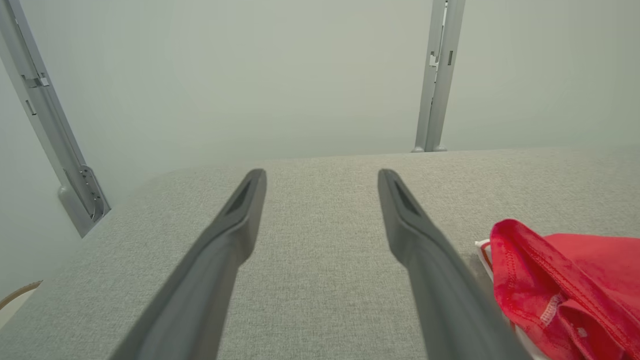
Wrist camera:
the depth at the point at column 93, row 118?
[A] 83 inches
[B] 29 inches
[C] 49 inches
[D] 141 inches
[B] 29 inches
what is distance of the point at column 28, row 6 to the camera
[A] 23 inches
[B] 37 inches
[A] 23 inches
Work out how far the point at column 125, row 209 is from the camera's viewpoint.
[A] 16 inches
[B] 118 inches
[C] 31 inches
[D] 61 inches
[A] 16 inches
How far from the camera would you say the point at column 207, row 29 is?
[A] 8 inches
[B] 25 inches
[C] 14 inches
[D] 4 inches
[B] 25 inches
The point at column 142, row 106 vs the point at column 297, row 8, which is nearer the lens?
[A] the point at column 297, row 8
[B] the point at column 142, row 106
[A] the point at column 297, row 8
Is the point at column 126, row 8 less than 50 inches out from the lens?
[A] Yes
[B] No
[A] Yes
